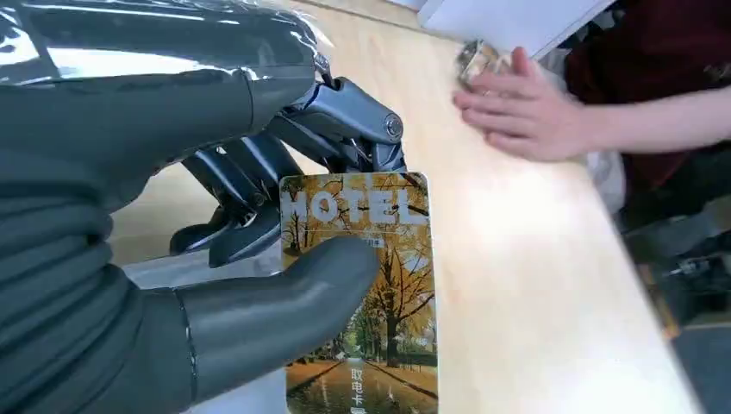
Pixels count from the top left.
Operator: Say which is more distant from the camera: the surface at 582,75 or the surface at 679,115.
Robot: the surface at 582,75
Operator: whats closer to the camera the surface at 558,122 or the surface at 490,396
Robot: the surface at 490,396
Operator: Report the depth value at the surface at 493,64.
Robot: 0.428 m
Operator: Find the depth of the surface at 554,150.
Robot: 0.402 m
